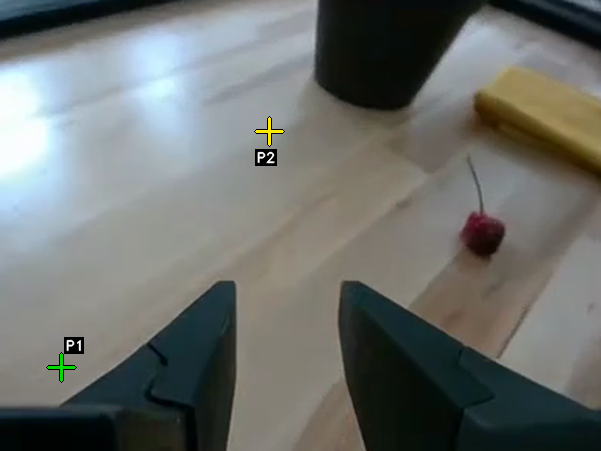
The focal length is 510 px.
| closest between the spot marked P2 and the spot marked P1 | the spot marked P1 |
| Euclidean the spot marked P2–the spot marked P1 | 19.6cm |
